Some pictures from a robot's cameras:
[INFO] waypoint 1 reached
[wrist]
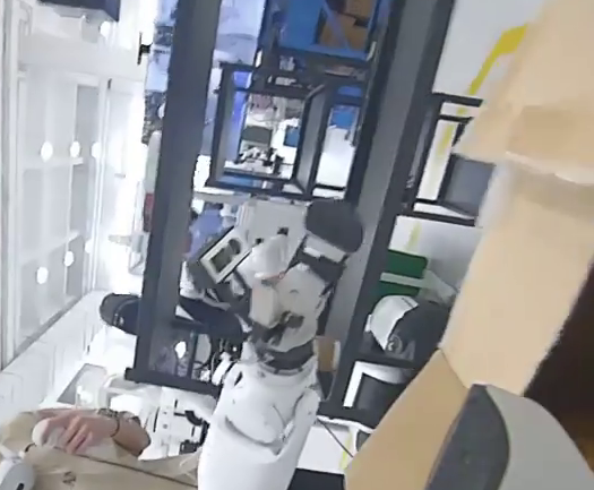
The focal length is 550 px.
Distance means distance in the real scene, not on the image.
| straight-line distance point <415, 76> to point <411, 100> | 3 cm |
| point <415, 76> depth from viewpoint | 81 cm |
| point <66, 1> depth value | 362 cm |
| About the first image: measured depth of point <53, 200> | 584 cm |
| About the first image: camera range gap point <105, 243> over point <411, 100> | 530 cm |
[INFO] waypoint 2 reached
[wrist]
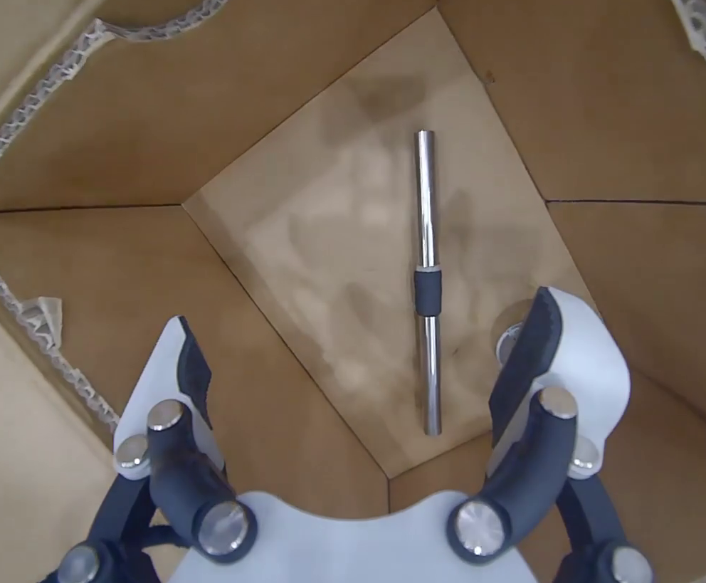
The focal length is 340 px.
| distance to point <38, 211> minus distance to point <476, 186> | -9 cm |
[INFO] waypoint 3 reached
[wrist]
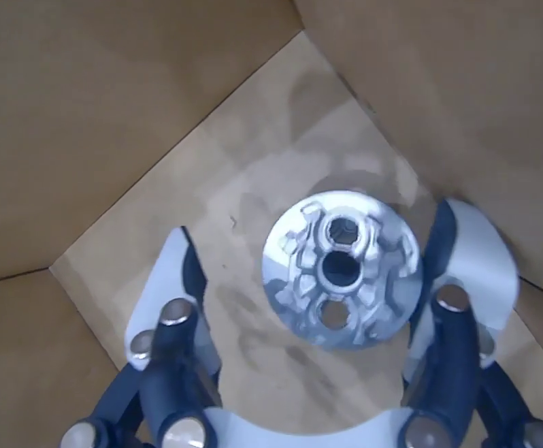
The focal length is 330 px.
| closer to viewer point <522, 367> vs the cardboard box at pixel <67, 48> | The cardboard box at pixel <67, 48> |
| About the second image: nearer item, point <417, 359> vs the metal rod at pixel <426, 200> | The metal rod at pixel <426, 200> |
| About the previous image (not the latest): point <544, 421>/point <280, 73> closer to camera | Point <544, 421> |
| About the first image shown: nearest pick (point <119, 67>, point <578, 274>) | Point <578, 274> |
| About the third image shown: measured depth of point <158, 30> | 12 cm |
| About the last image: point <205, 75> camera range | 16 cm |
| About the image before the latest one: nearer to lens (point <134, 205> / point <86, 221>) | Point <86, 221> |
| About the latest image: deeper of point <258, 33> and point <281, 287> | Point <258, 33> |
